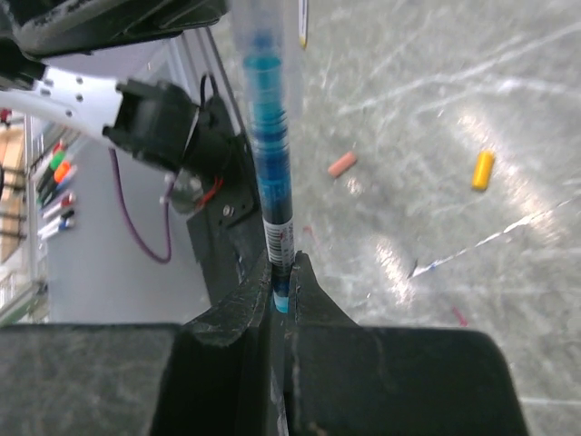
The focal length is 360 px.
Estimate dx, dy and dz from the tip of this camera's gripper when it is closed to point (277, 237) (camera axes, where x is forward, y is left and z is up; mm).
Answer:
(-28, 1, 11)

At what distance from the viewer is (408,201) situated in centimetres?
33.8

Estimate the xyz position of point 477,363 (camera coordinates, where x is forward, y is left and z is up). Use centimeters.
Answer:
(3.2, -1.6, -1.3)

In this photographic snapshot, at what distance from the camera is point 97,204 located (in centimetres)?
63.3

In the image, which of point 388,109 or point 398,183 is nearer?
point 398,183

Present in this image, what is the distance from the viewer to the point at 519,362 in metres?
0.266

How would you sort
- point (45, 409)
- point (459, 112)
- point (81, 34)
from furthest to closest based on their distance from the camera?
point (459, 112) → point (81, 34) → point (45, 409)

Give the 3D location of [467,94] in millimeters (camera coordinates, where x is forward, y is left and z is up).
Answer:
(329, -158, 113)

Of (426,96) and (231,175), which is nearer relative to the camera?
(426,96)

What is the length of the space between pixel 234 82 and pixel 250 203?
0.197 m

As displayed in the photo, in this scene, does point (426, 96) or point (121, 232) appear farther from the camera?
point (121, 232)

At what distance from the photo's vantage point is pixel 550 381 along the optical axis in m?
0.254

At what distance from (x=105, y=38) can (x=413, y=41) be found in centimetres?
35.4

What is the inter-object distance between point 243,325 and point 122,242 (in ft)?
1.842

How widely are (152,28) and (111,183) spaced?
23.65 inches

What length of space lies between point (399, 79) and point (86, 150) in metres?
0.616

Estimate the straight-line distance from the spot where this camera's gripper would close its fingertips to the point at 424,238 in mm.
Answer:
212

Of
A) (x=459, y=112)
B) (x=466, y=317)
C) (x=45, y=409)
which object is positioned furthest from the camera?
(x=459, y=112)

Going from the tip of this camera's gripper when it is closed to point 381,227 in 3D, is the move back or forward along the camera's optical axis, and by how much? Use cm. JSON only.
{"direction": "forward", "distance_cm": 19.8}

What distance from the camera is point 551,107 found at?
291 millimetres

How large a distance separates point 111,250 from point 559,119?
611mm

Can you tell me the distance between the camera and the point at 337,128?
399 millimetres

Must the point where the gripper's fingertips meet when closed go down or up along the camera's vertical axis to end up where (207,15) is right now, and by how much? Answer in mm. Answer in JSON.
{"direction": "up", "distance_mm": 73}

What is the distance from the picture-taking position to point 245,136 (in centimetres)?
47.6

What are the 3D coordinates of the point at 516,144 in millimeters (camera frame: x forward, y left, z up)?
(299, -185, 60)

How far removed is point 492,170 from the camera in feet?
0.999

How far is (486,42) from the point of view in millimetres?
330
